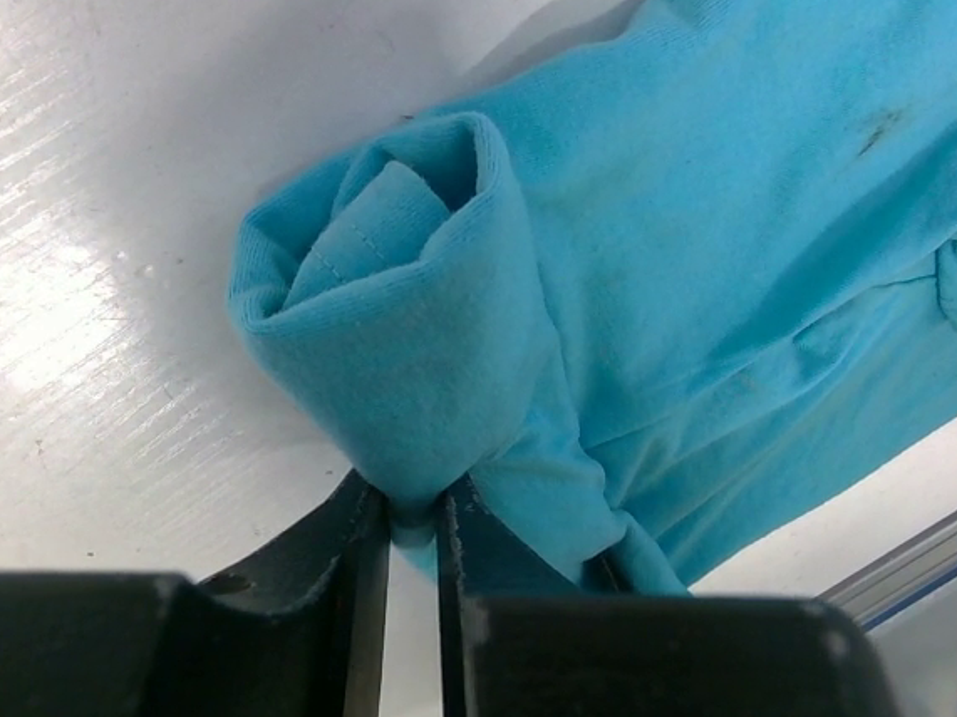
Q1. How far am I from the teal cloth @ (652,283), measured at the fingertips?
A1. Approximately 70 millimeters.

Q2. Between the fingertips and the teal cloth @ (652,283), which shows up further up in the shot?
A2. The teal cloth @ (652,283).

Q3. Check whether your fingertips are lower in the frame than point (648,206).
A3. Yes.

